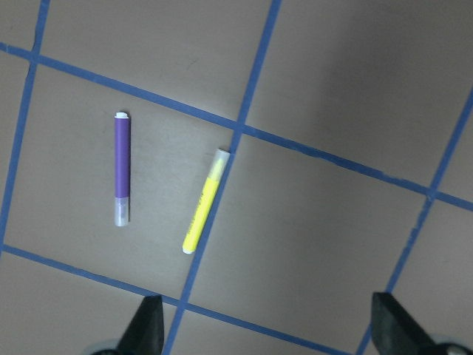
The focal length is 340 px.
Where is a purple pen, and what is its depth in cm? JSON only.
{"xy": [122, 120], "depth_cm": 35.4}
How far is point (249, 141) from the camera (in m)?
0.361
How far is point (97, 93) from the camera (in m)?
0.352
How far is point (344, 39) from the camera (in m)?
0.338
